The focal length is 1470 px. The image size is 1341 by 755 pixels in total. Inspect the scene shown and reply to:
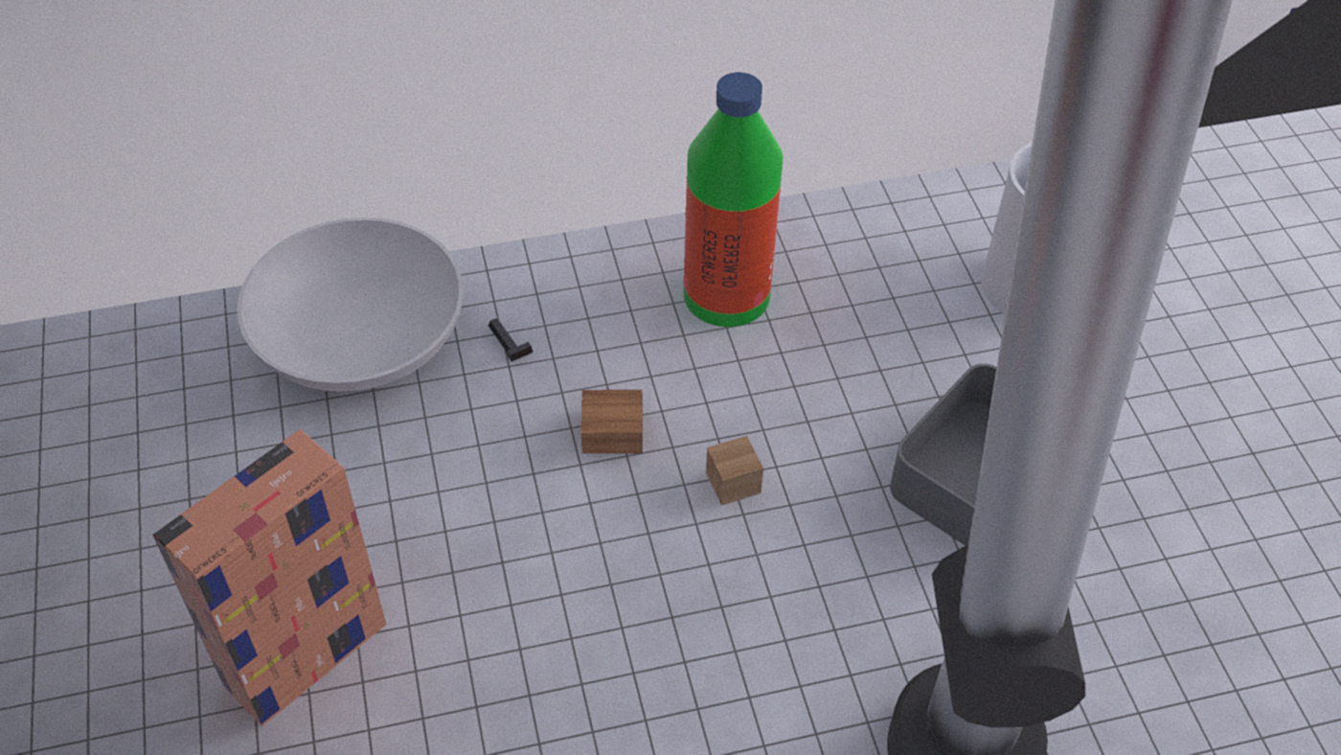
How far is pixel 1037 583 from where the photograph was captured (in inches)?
26.80

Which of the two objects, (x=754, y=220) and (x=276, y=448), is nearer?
(x=276, y=448)

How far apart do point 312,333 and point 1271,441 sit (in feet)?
2.252

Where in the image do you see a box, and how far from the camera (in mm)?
(276, 575), 806 mm

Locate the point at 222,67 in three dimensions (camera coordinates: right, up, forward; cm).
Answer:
(-81.2, 56.2, 267.2)

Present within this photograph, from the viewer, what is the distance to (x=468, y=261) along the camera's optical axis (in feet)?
3.706

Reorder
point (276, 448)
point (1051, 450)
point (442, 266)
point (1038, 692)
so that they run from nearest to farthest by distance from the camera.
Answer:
1. point (1051, 450)
2. point (1038, 692)
3. point (276, 448)
4. point (442, 266)

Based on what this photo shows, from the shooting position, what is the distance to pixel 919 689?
86.6cm

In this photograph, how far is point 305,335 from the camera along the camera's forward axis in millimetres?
1074

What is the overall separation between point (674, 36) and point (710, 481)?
1.881 metres

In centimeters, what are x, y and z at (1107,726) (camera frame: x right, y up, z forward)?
(26.4, -21.1, 89.0)

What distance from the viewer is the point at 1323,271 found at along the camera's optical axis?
1133mm

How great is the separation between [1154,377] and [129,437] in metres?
0.726

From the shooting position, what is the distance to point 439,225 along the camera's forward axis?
2423mm

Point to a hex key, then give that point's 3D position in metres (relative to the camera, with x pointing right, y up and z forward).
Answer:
(509, 342), at (-0.117, 0.025, 1.067)

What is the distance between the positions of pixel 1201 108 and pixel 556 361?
64.5cm

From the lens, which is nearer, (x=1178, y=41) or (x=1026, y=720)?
(x=1178, y=41)

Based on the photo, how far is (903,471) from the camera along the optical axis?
967mm

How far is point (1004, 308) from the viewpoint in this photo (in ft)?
3.602
